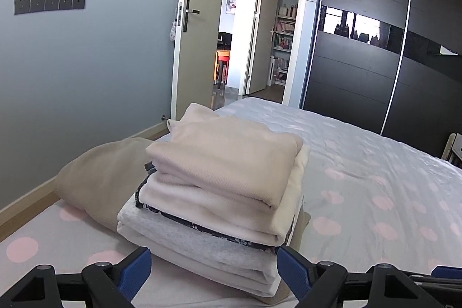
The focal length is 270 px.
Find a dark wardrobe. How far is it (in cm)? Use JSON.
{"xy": [416, 91], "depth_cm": 173.4}
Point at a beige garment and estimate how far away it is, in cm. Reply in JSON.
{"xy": [235, 156], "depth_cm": 34.8}
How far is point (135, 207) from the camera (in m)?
0.387
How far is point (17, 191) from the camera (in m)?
1.136
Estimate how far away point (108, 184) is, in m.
0.521
